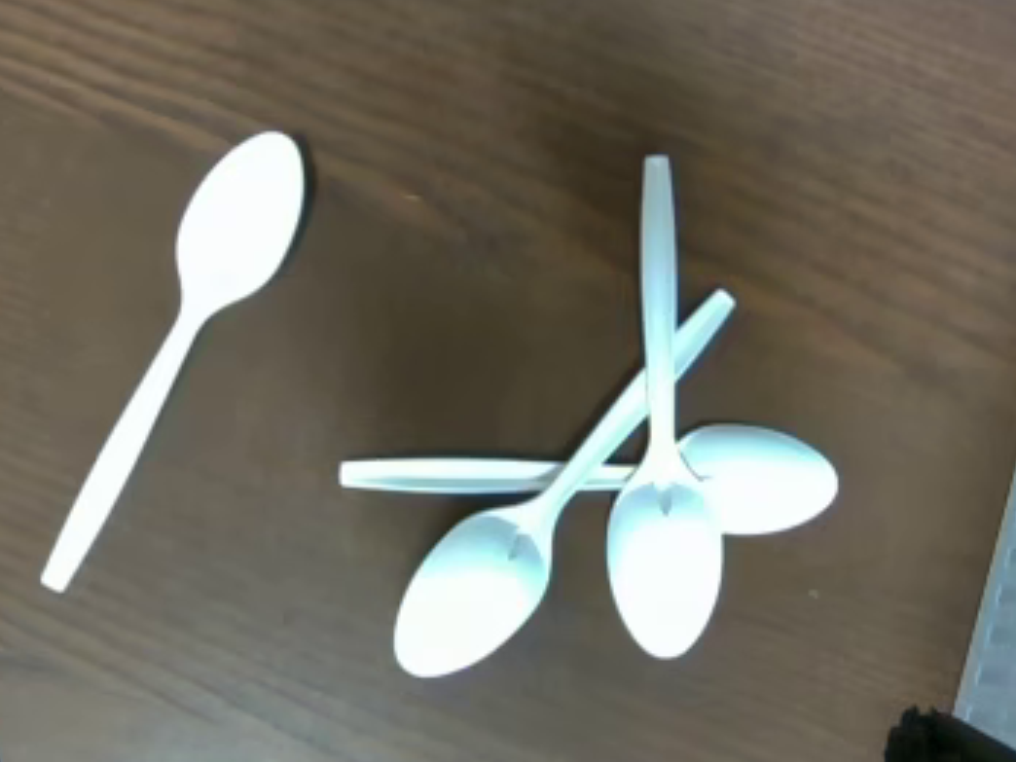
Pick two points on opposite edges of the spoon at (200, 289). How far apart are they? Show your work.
Physical size: about 14.1 cm
Edge pixels: (76, 496), (291, 138)
Size in the image = sqrt((291 - 76)^2 + (496 - 138)^2) = 418 px
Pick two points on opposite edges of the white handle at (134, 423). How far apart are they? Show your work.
Physical size: about 10.1 cm
Edge pixels: (52, 587), (190, 313)
Size in the image = sqrt((190 - 52)^2 + (587 - 313)^2) = 307 px
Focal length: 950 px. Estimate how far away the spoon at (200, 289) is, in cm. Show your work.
Distance = focal length * physical size / size in the image = 950 * 14.1 / 418 = 32.0 cm
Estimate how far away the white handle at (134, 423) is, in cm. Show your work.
Distance = focal length * physical size / size in the image = 950 * 10.1 / 307 = 31.3 cm
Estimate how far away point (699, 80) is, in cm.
35.1
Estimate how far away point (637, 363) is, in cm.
32.9
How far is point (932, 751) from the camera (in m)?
0.087
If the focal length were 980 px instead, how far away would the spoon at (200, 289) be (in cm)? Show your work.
Distance = focal length * physical size / size in the image = 980 * 14.1 / 418 = 33.1 cm
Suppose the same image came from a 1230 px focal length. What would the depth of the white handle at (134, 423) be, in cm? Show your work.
Distance = focal length * physical size / size in the image = 1230 * 10.1 / 307 = 40.5 cm
